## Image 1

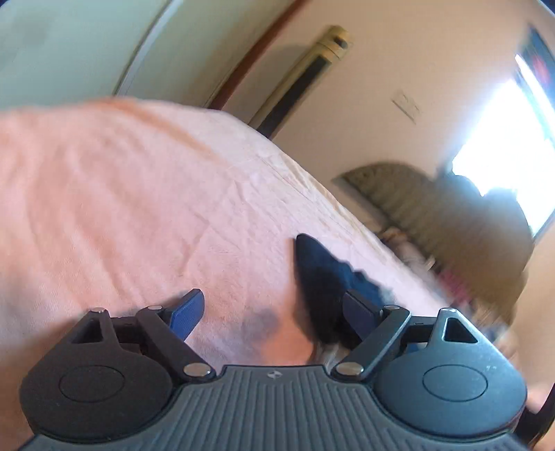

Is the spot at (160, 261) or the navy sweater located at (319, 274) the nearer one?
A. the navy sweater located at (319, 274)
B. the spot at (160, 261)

B

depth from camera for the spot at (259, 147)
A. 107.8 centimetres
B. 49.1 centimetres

B

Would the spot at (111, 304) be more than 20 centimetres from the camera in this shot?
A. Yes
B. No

B

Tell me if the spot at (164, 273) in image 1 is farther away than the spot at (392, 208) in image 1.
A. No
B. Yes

A

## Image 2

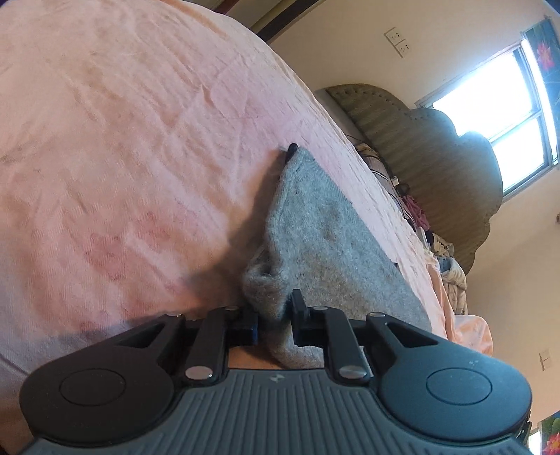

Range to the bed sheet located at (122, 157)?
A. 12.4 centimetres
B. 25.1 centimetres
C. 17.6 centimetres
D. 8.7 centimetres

A

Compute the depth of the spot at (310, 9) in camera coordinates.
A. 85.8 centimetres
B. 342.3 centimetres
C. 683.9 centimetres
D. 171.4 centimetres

A

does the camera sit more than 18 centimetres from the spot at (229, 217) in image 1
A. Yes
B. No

A

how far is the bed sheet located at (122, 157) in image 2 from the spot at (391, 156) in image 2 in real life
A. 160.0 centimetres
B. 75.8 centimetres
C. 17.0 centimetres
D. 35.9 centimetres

A

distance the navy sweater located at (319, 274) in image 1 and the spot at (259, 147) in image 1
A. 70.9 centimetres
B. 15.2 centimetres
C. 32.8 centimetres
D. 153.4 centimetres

C

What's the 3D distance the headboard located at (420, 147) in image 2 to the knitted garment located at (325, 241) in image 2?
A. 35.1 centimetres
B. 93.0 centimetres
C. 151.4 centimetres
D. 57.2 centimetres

C

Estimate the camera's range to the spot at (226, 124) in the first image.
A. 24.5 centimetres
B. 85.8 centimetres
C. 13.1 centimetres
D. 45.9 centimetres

D

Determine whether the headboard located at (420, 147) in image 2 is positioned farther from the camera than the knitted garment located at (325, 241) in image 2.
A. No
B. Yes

B

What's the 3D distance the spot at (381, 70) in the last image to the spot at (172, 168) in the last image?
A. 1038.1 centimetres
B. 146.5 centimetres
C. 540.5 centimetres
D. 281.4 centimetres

B

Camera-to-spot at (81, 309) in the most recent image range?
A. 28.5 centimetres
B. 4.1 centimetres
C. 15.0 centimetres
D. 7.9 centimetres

D

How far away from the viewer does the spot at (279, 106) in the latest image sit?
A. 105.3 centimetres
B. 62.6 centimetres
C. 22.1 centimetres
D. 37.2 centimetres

D

